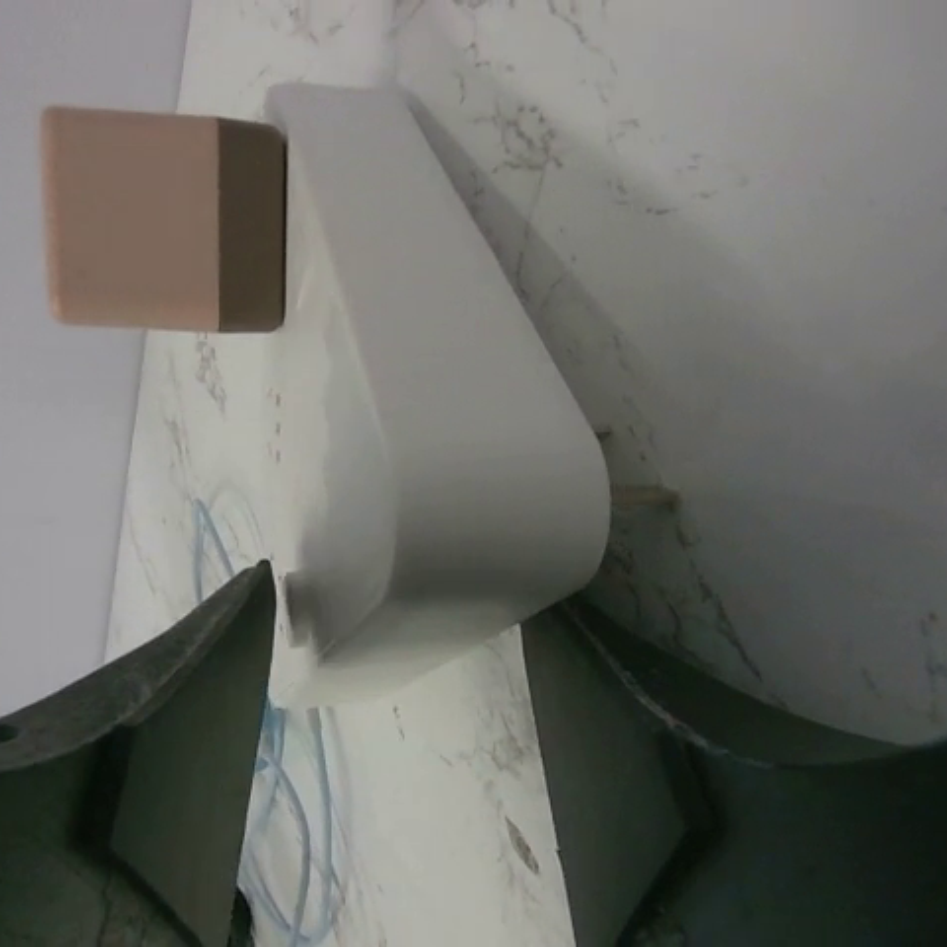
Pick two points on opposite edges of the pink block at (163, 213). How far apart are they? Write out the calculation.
Real span ≈ 3.9 cm
Opposite edges: (161, 329), (165, 116)
Apparent span = √((165 - 161)² + (329 - 116)²) = 213 px
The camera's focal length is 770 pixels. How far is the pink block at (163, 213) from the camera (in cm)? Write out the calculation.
Distance = focal length × real span / apparent span = 770 × 3.9 / 213 = 14.1 cm
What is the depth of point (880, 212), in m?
0.09
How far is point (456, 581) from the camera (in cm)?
10.1
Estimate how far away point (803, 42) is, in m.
0.10
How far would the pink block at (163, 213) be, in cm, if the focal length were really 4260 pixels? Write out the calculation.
Distance = focal length × real span / apparent span = 4260 × 3.9 / 213 = 78.0 cm
